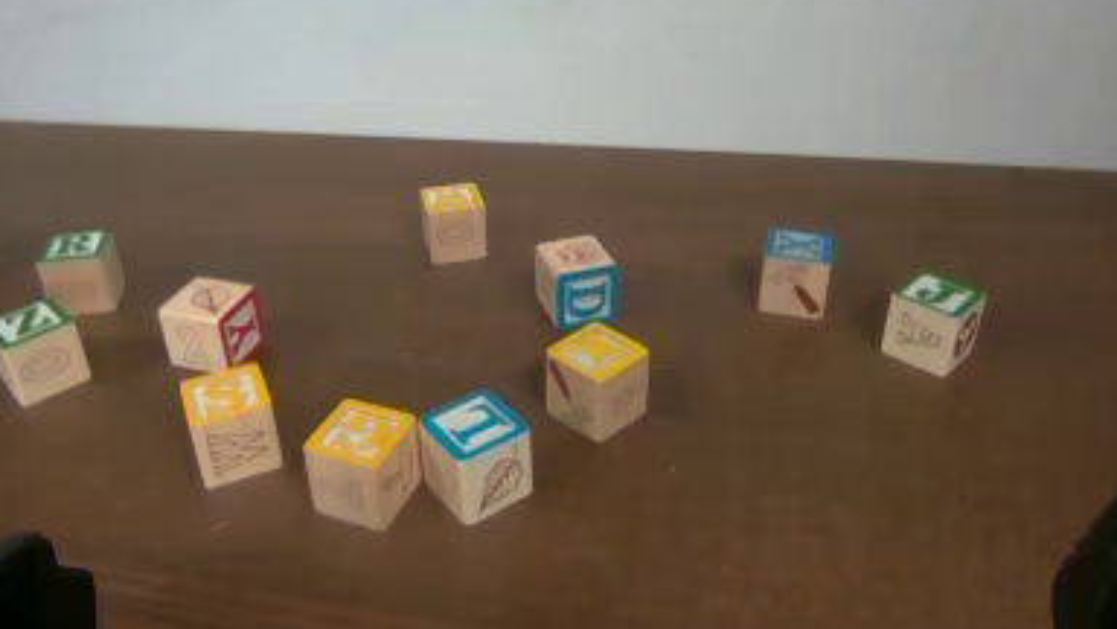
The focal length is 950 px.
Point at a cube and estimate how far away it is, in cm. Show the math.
Location: (472, 435)
Edges: (451, 402), (504, 509)
Size in the image = sqrt((504 - 451)^2 + (509 - 402)^2) = 119 px
True size: about 4.3 cm
Depth = focal length * true size / size in the image = 950 * 4.3 / 119 = 34.3 cm
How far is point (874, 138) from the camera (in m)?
0.603
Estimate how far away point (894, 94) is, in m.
0.587
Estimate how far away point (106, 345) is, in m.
0.443
